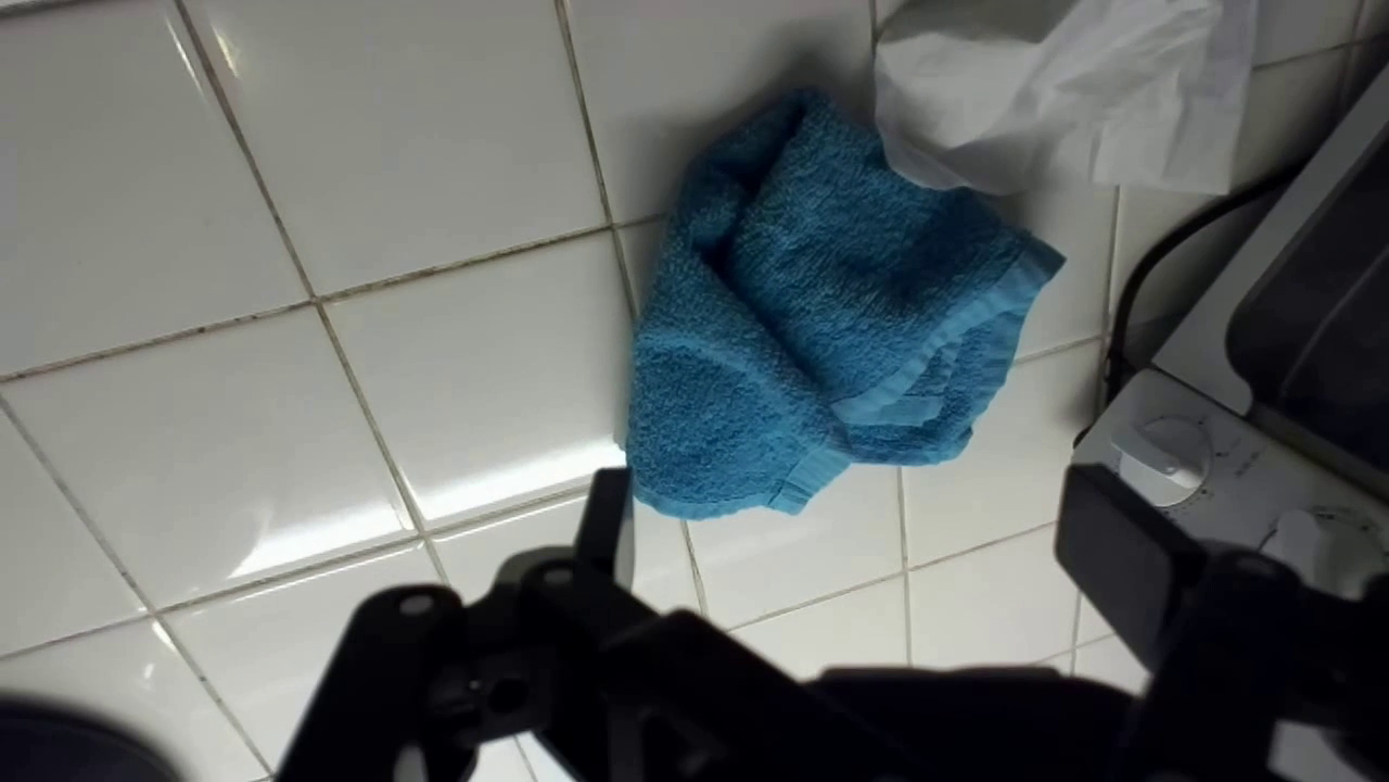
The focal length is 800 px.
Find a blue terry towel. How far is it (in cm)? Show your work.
Pixel: (846, 289)
Edges: (707, 516), (900, 179)
Size in pixels = √((900 − 707)² + (516 − 179)²) = 388 px
Real size ≈ 15.1 cm
Distance = focal length × real size ÷ size in pixels = 800 × 15.1 ÷ 388 = 31.1 cm
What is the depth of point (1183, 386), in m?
0.35
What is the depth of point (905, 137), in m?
0.31
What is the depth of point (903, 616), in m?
0.45
